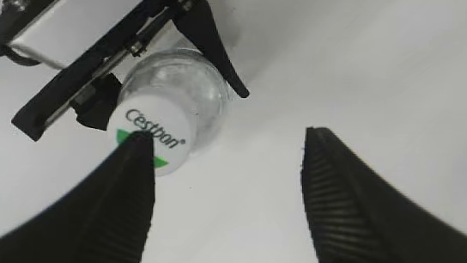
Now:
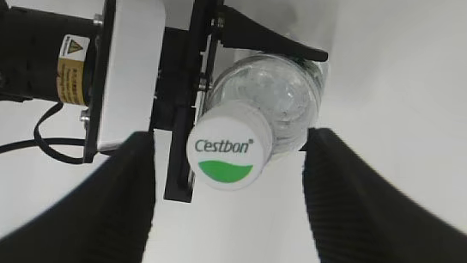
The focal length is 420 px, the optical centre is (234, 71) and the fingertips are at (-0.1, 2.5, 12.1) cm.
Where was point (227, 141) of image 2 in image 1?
[161, 128]
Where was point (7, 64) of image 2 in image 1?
out of view
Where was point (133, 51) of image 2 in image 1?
out of view
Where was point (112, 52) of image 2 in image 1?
out of view
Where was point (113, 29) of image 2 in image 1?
out of view
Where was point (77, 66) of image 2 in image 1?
out of view
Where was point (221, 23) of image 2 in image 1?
[187, 6]
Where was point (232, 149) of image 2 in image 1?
[160, 137]
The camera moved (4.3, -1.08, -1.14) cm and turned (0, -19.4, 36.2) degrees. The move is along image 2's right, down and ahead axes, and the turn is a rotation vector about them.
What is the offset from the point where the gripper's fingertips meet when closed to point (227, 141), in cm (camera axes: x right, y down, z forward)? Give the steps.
In image 1: (161, 128)
Lens distortion: small
With the camera's turn undone = (161, 128) rotated by (0, 19.4, -36.2) degrees = (344, 117)
Shift in x = 344 - 227 = 117 px
Pixels from centre = 344 - 234 = 110 px
Depth = (focal length × move right - pixels from centre × move ahead) / shift = (420 × 4.3 - 110 × (-1.14)) / 117 = (1806 - (-125.4)) / 117 = 1931.4 / 117 = 16.5 cm
Right of the camera = (x - centre x) × depth / focal length = (227 - 234) × 16.5 / 420 = -0.3 cm
Down from the camera = (y - centre y) × depth / focal length = (141 - 71) × 16.5 / 420 = 2.8 cm
From the fingertips = (right, down, depth) - fingertips = (-0.3, 2.8, 16.5) - (-0.1, 2.5, 12.1) = (-0.2, 0.3, 4.4) cm
Between the fingers? no
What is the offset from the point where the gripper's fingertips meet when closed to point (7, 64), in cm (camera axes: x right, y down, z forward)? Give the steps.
In image 1: out of view, so can't triangulate
Estimated depth ≈ 25.7 cm
Right of the camera = (x - centre x) × depth / focal length = (7 - 234) × 25.7 / 420 = -13.9 cm
Down from the camera = (y - centre y) × depth / focal length = (64 - 71) × 25.7 / 420 = -0.4 cm
From the fingertips = (right, down, depth) - fingertips = (-13.9, -0.4, 25.7) - (-0.1, 2.5, 12.1) = (-13.8, -2.9, 13.6) cm
Between the fingers? no
